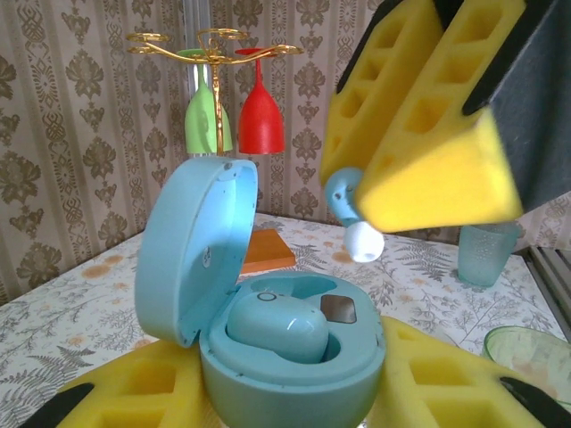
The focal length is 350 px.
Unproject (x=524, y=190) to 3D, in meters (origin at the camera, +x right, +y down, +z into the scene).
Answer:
(0.057, -0.006, 0.083)

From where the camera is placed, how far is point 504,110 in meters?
0.071

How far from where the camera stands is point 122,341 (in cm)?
40.8

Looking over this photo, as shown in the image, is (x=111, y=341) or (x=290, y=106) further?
(x=290, y=106)

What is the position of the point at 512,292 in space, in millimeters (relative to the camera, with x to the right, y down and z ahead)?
(339, 119, 521)

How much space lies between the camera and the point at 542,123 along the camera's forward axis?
0.251 feet

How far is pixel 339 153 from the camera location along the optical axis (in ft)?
0.346

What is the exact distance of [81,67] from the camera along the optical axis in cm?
54.2

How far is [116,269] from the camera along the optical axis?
1.832ft

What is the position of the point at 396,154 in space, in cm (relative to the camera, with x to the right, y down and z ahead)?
(2.7, -1.5, 8.6)

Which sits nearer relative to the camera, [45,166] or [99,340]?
[99,340]

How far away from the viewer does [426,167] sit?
8.0 cm

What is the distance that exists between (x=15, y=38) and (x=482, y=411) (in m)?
0.613

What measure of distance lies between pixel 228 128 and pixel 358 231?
1.836 ft

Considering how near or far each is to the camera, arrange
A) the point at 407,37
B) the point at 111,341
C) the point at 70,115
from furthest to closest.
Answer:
the point at 70,115, the point at 111,341, the point at 407,37

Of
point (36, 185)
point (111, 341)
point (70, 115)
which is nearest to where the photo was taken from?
point (111, 341)

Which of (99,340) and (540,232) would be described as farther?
(540,232)

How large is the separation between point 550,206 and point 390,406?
74.9 cm

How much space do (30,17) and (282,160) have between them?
0.497 meters

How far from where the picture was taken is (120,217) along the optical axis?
0.662 metres

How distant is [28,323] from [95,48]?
0.425 meters

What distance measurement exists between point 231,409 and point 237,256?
42mm

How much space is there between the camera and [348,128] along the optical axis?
10.6 centimetres
